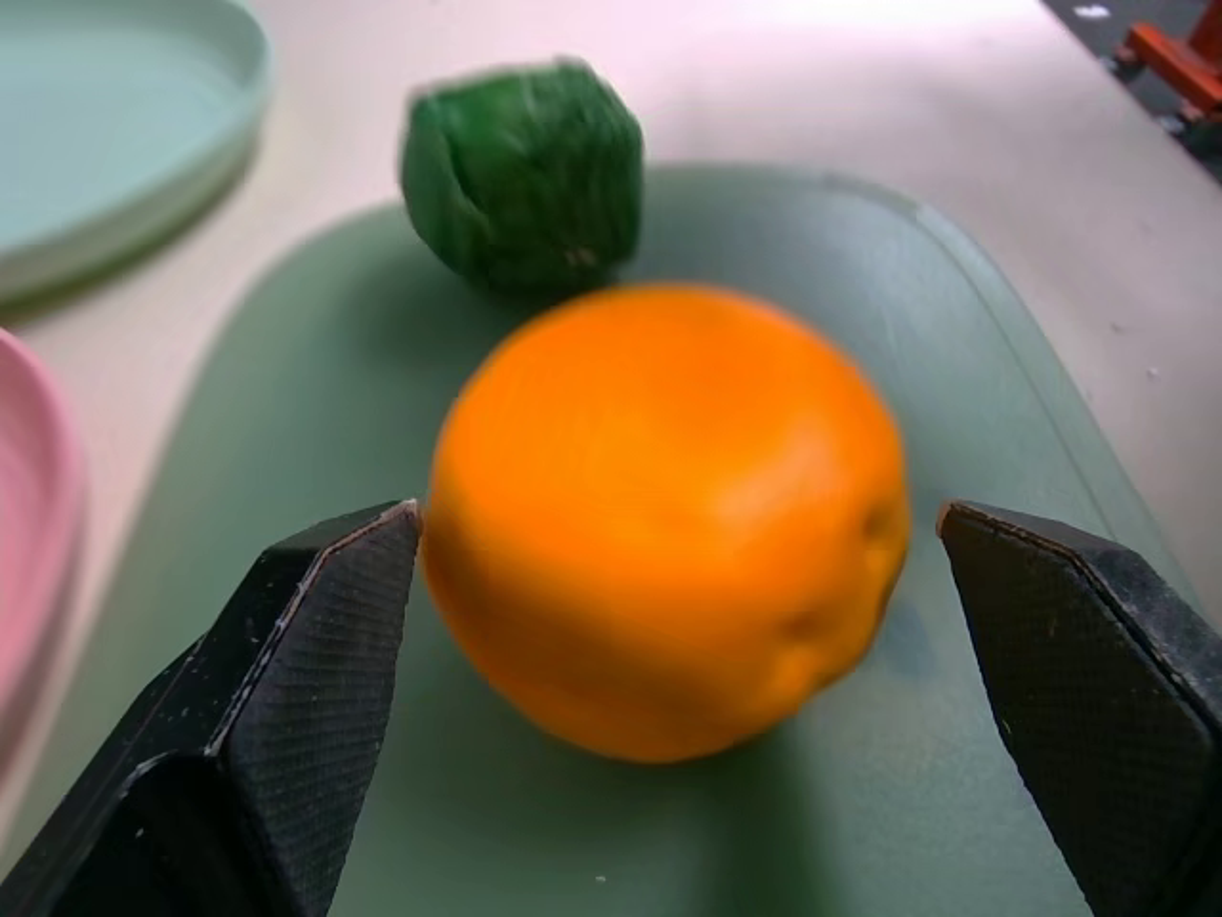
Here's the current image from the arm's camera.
Which of the orange at (663, 549) or the bumpy green ball sits with a smaller gap to the image's upper border?
The bumpy green ball

Which of the bumpy green ball or the orange at (663, 549) could the wrist camera touch with a longer straight move?
The bumpy green ball

